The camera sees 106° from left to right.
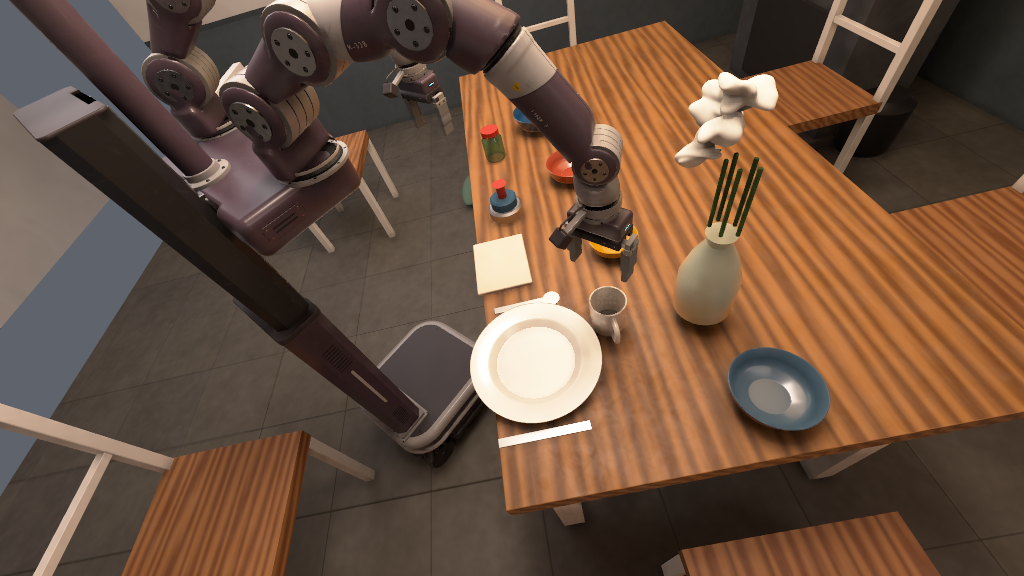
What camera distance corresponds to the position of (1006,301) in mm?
1005

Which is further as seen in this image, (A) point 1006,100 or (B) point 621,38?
(A) point 1006,100

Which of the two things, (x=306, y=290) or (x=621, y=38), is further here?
(x=306, y=290)

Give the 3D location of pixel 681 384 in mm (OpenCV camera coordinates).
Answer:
(325, 185, 750)

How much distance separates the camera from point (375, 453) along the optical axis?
1591 mm

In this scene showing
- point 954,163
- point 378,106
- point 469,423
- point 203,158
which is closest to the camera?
point 203,158

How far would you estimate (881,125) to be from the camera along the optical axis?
190.2cm

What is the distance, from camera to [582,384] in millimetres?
769

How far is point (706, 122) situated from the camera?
0.518 meters

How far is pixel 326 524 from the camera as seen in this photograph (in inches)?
57.47

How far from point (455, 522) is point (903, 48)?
2356 millimetres

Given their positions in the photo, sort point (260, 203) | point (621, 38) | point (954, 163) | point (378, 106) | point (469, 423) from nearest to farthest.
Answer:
point (260, 203) → point (469, 423) → point (621, 38) → point (954, 163) → point (378, 106)

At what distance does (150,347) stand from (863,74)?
4.023 meters

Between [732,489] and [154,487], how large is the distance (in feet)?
7.597

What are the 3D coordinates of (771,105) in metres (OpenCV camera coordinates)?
(0.314, -0.221, 0.474)

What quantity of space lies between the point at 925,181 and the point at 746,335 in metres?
1.966

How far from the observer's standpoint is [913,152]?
6.577 ft

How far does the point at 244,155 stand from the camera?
750mm

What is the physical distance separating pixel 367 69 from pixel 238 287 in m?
2.874

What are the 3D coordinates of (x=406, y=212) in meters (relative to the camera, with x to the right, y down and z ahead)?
(-0.687, -0.492, 2.546)

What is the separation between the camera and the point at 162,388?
203.2 centimetres

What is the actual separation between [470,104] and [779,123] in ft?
3.640

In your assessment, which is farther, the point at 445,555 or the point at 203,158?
the point at 445,555
